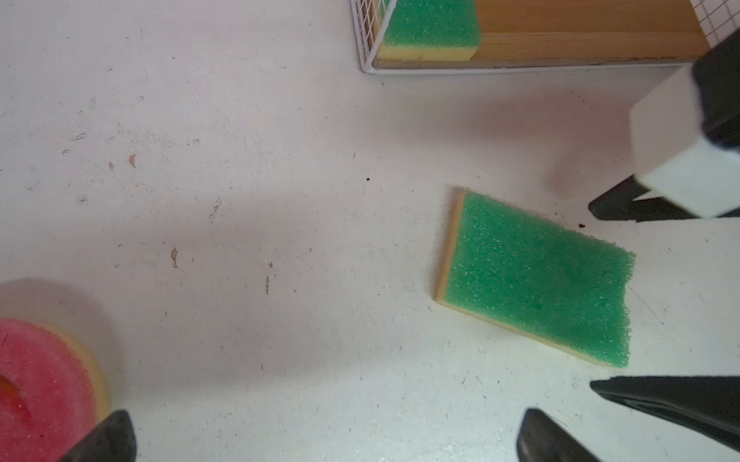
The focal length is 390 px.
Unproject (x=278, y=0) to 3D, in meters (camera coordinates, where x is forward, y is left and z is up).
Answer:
(0.274, 0.068, 0.159)

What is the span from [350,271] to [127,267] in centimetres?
12.9

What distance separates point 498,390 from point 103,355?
223mm

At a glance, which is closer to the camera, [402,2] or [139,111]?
[139,111]

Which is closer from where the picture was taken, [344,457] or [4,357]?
[4,357]

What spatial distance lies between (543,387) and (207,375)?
198 millimetres

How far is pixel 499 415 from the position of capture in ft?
0.791

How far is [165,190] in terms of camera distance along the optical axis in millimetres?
220

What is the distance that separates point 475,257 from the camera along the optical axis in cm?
25.2

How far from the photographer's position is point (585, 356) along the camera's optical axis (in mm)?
256

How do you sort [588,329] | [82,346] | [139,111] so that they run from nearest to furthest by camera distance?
[82,346] < [139,111] < [588,329]

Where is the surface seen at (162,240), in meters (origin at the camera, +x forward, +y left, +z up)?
(0.213, 0.121, -0.005)

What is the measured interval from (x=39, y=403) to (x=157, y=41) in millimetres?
209

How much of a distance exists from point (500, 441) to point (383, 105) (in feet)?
0.684

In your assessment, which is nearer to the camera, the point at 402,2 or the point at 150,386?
the point at 150,386

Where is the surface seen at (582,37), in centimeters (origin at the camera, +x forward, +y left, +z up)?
(31.8, -16.2, 14.1)

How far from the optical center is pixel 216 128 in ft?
0.777

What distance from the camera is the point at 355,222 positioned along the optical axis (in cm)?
24.7

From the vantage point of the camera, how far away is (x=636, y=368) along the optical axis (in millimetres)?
273

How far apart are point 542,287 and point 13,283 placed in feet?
1.000

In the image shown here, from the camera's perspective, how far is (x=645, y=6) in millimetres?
343

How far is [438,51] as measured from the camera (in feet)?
0.874

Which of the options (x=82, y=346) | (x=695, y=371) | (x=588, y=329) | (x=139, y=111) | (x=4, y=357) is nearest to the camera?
(x=4, y=357)
